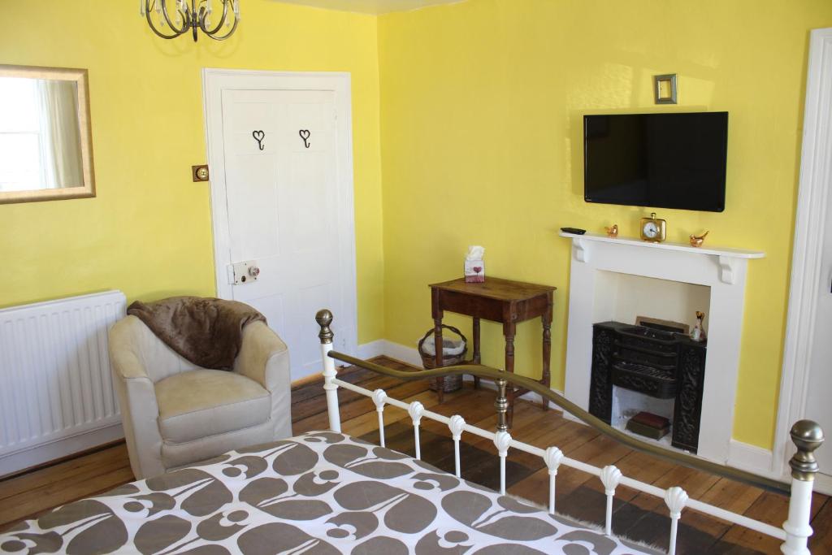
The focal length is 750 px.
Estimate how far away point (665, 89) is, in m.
3.760
